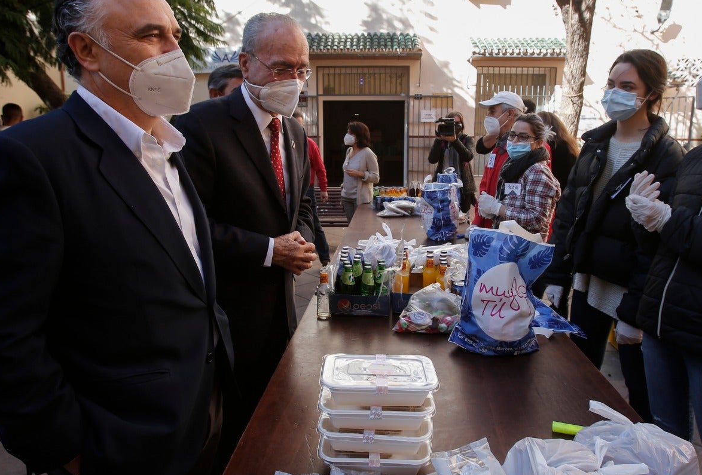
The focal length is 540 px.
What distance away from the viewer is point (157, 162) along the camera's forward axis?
153 centimetres

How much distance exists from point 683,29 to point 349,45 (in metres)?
7.78

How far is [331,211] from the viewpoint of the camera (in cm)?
1071

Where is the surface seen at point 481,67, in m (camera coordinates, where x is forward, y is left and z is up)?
(12.75, -3.13, 4.06)

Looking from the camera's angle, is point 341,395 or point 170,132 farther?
point 170,132

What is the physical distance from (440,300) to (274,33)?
1315 millimetres

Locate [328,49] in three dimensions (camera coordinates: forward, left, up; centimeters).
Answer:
(1248, 48, 428)

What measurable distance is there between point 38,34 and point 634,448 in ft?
19.4

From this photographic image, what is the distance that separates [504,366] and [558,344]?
0.33 metres

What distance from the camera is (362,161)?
7547 mm

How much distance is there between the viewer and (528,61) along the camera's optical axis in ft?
40.8

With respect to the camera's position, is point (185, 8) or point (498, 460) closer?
point (498, 460)

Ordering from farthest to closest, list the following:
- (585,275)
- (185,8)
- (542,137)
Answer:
(185,8) → (542,137) → (585,275)

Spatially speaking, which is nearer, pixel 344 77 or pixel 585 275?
pixel 585 275

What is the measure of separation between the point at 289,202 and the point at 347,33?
38.6 ft

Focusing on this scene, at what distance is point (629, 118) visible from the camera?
97.4 inches

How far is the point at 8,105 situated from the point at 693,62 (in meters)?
13.5

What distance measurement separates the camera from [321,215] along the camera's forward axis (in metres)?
10.5

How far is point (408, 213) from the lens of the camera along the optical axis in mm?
5186

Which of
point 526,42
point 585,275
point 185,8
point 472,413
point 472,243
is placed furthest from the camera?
point 526,42

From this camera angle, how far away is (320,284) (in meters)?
2.40

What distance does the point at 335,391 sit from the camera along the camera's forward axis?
48.7 inches

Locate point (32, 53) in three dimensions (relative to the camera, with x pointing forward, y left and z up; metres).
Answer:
(5.29, 2.92, 1.69)
